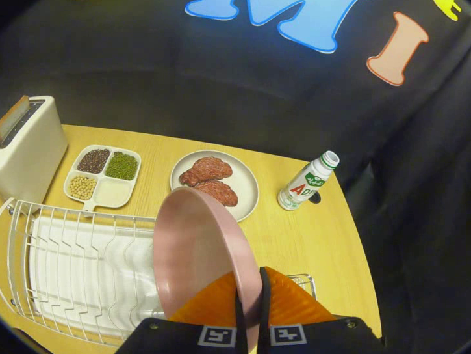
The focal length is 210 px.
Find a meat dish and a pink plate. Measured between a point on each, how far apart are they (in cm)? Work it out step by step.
Meat dish: at (216, 183), depth: about 46.8 cm
Pink plate: at (195, 249), depth: about 21.5 cm
Offset in the image plane: about 8.8 cm
Depth offset = 46.8 - 21.5 = 25.3 cm
Distance = sqrt(offset in the image plane^2 + depth offset^2) = sqrt(8.8^2 + 25.3^2) = 26.8 cm
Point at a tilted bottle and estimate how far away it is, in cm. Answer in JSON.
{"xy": [306, 183], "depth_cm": 43.9}
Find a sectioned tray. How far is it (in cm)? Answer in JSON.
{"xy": [104, 176], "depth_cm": 36.3}
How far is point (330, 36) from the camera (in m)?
0.349
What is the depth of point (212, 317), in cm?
7.9
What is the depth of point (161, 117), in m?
0.499
